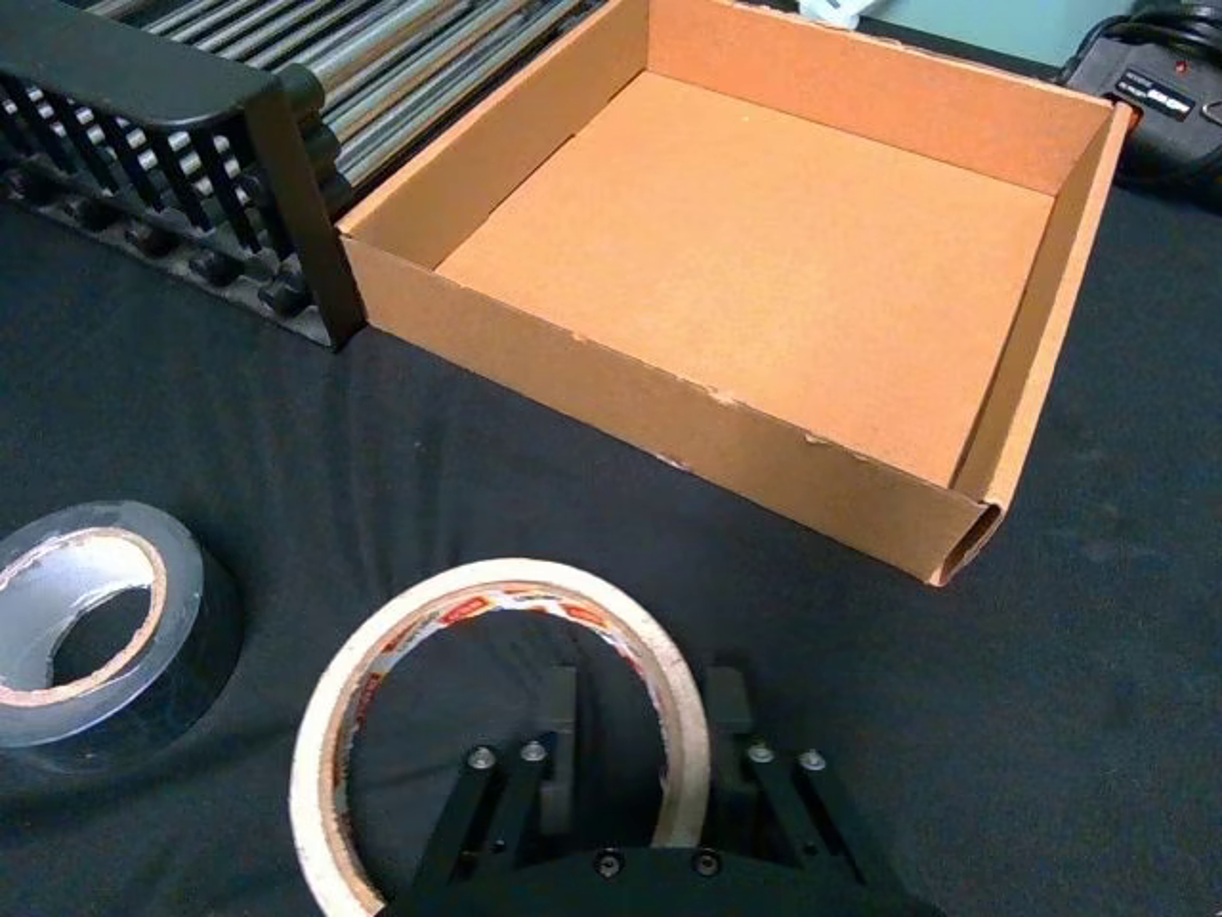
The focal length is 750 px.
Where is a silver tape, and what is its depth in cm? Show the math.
Position in the image: (90, 553)
Edges: (121, 503), (121, 761)
Size in pixels = 761 − 503 = 258 px
True size ≈ 6.0 cm
Distance = focal length × true size ÷ size in pixels = 750 × 6.0 ÷ 258 = 17.4 cm
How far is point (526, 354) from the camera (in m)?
0.219
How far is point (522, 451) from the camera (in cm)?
22.5
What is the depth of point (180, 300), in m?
0.262
